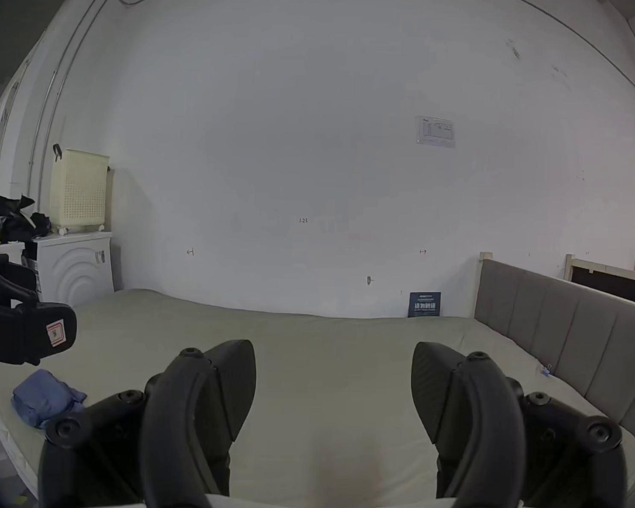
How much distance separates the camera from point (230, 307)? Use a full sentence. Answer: In camera coordinates, point (230, 307) has a depth of 1256 mm.
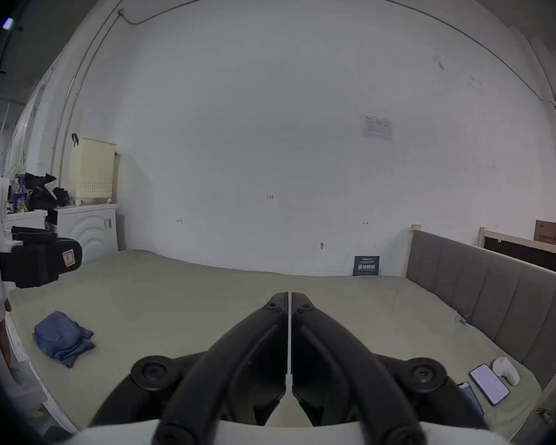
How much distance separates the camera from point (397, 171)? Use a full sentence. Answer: In camera coordinates, point (397, 171) has a depth of 1061 mm.
